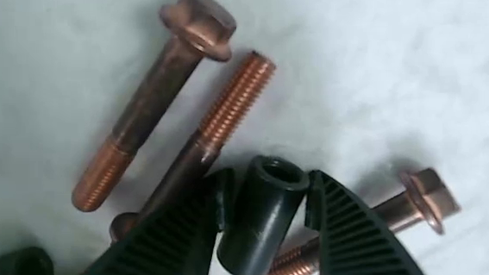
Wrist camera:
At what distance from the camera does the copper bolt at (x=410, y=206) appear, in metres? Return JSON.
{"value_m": 0.12}
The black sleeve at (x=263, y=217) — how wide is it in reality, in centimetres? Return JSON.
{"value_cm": 2}
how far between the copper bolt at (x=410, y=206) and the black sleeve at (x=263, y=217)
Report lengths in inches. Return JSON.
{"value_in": 2}
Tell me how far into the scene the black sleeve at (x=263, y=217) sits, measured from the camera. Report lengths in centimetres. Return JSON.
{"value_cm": 12}
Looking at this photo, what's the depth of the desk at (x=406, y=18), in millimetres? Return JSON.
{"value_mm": 117}
